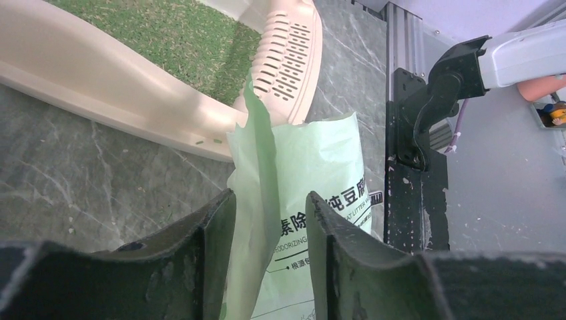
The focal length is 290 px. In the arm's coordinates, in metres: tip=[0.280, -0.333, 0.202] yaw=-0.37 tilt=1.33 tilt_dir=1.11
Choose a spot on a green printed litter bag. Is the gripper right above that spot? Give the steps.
Green printed litter bag: at (317, 163)
Spot straight below the gripper: (214, 244)
Gap right in the picture ≈ 0.041 m
Gap up in the picture ≈ 0.035 m
Picture right, in the arm's axes = (cos(yaw), sin(yaw)) = (cos(-0.37), sin(-0.37)) = (0.932, -0.362)
Picture up, in the arm's axes = (-sin(yaw), cos(yaw)) = (0.362, 0.932)
Move = gap right × picture right + gap up × picture up = 0.041 × (0.932, -0.362) + 0.035 × (0.362, 0.932) = (0.051, 0.018) m
New position = tip + move = (0.280, -0.333) + (0.051, 0.018) = (0.331, -0.315) m
Distance to move = √(0.051² + 0.018²) = 0.054 m
Lined up (within 0.02 m)? 0.054 ≥ 0.02, so no
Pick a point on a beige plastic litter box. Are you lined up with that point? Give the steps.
Beige plastic litter box: at (67, 65)
Spot straight below the gripper: (214, 244)
Gap right in the picture ≈ -0.139 m
Gap up in the picture ≈ 0.108 m
Picture right, in the arm's axes = (cos(yaw), sin(yaw)) = (cos(-0.37), sin(-0.37)) = (0.932, -0.362)
Picture up, in the arm's axes = (-sin(yaw), cos(yaw)) = (0.362, 0.932)
Move = gap right × picture right + gap up × picture up = -0.139 × (0.932, -0.362) + 0.108 × (0.362, 0.932) = (-0.090, 0.151) m
New position = tip + move = (0.280, -0.333) + (-0.090, 0.151) = (0.190, -0.182) m
Distance to move = √((-0.090)² + 0.151²) = 0.176 m
Lined up (within 0.02 m)? 0.176 ≥ 0.02, so no
